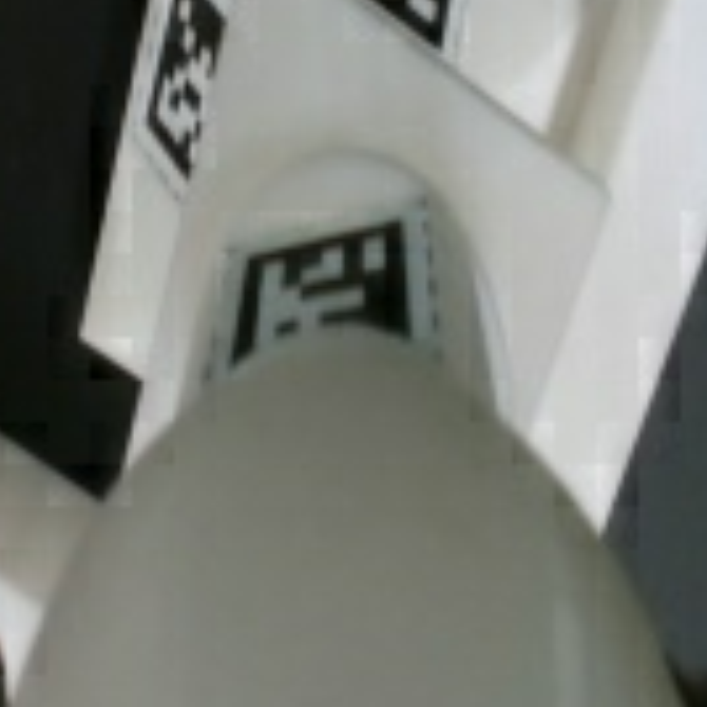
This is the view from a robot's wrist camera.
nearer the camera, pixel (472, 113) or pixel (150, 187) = Pixel (472, 113).
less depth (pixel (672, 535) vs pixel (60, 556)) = Pixel (60, 556).
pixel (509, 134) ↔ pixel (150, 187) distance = 3.2 in.
